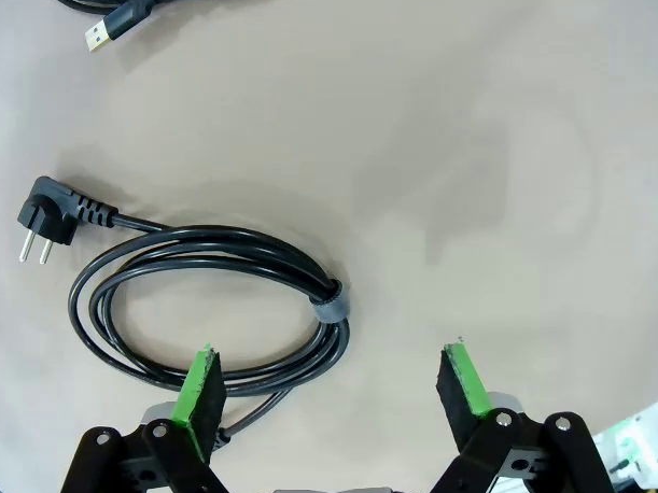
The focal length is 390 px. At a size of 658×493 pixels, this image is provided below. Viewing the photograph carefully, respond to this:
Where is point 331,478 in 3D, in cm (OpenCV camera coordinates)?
(0.1, 17.3, 25.6)

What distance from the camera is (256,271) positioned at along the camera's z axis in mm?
175

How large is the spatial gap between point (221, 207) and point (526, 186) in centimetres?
15.1

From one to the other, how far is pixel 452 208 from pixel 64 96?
0.21 m

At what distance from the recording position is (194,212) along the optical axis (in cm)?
18.8

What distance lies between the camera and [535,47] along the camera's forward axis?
0.495 ft

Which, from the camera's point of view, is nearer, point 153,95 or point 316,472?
point 153,95

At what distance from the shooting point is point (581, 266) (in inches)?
7.41

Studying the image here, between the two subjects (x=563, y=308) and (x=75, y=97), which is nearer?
(x=75, y=97)

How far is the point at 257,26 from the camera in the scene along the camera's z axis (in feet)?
0.51

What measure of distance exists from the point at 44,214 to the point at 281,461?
22.3 cm

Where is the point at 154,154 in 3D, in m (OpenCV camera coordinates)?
(-0.087, -0.046, 0.179)

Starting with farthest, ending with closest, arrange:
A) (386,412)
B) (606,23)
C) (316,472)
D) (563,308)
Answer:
(316,472) → (386,412) → (563,308) → (606,23)

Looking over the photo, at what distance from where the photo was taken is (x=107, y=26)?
0.455 ft

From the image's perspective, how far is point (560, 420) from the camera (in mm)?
92

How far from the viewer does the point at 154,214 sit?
19.0 cm

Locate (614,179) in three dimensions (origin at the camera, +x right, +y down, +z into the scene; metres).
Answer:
(0.154, -0.037, 0.170)

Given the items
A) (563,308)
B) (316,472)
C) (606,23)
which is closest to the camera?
(606,23)

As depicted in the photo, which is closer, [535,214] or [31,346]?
[535,214]

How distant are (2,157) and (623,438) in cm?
74.8

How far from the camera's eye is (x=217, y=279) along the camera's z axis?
0.659 feet

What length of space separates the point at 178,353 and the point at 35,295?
4.55 inches

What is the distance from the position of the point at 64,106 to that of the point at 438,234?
0.696 ft
